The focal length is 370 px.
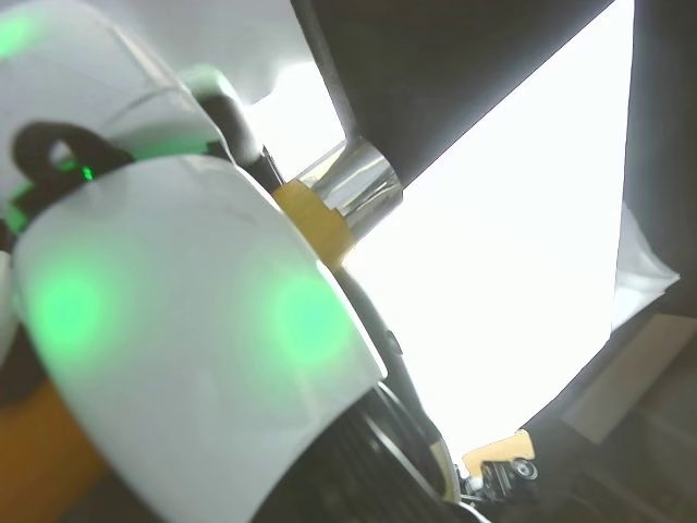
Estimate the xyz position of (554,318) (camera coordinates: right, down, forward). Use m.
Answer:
(0.296, 0.038, 0.550)

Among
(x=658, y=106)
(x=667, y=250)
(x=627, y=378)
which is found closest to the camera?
(x=658, y=106)

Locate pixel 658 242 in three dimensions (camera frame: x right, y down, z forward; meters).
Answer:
(0.480, -0.084, 0.569)

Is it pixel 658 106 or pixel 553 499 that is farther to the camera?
pixel 553 499

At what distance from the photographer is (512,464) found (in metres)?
0.317

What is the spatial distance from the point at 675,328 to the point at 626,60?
6.360 feet

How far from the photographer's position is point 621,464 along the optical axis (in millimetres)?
1664

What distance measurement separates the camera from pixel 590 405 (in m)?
1.768

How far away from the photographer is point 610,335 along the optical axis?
26.39 inches

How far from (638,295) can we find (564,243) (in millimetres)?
263

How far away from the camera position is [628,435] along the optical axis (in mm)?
1690

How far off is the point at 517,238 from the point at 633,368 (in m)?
1.818

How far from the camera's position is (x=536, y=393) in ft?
2.070

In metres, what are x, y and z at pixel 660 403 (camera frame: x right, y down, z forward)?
(1.421, 0.524, 1.669)

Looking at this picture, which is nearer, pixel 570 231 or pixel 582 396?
pixel 570 231

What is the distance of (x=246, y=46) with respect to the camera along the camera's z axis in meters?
0.215

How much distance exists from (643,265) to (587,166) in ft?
0.886

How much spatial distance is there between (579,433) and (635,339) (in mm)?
561

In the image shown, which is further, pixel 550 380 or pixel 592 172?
pixel 550 380

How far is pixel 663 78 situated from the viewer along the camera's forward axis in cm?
40.0

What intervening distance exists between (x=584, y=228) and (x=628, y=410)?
1.676 m

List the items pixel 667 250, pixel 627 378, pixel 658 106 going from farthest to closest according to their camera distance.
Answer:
pixel 627 378, pixel 667 250, pixel 658 106

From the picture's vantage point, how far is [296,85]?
23.7cm
